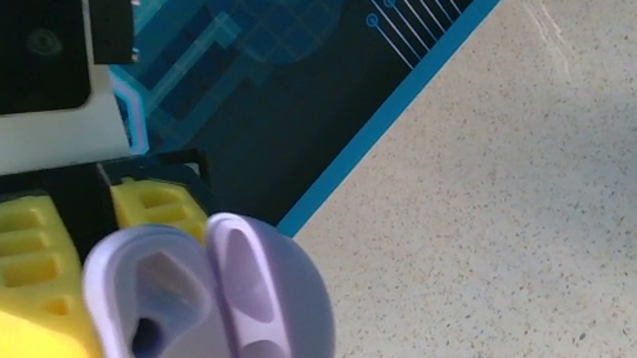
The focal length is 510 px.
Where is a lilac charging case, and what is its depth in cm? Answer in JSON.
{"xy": [180, 309], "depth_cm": 10.2}
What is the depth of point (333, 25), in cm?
68.1
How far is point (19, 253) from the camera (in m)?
0.118
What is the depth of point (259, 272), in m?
0.097
